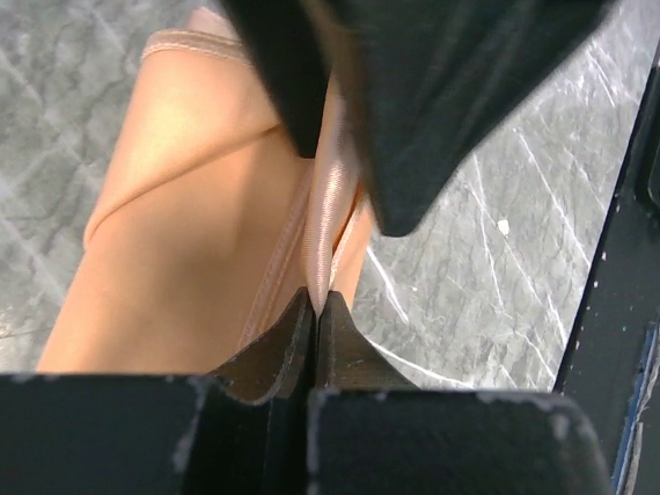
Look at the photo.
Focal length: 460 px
1. Should the end effector go left or right so it's aligned with the shiny peach-orange satin napkin at (x=214, y=221)?
a) right
b) left
b
2. Estimate depth: the shiny peach-orange satin napkin at (x=214, y=221).
a) 4.3 cm
b) 16.2 cm
c) 2.2 cm
d) 8.4 cm
b
